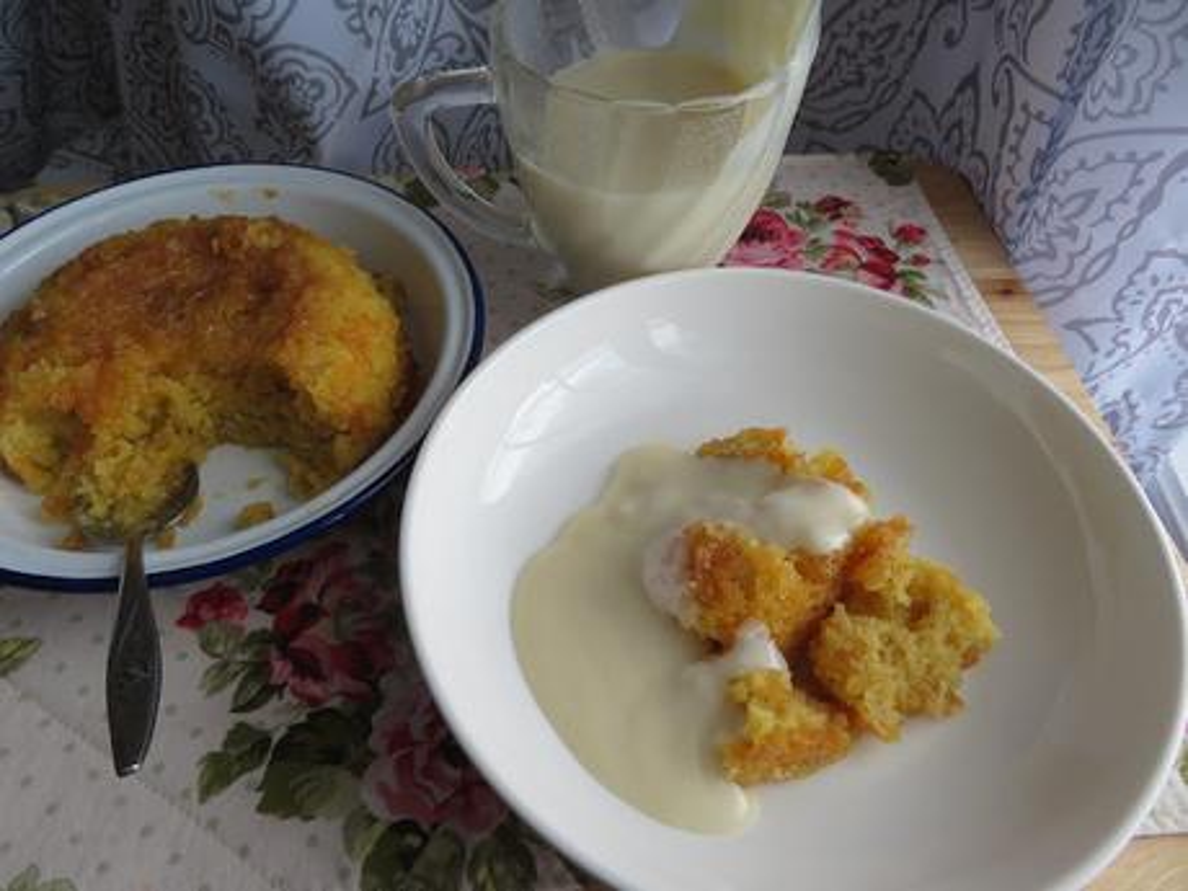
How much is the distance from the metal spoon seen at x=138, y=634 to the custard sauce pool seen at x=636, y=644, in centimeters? 14.7 cm
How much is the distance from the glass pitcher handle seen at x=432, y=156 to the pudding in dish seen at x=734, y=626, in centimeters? 23.4 cm
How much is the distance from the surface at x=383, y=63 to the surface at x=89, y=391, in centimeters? 22.3 cm
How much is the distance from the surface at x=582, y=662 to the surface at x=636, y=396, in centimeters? 11.4 cm
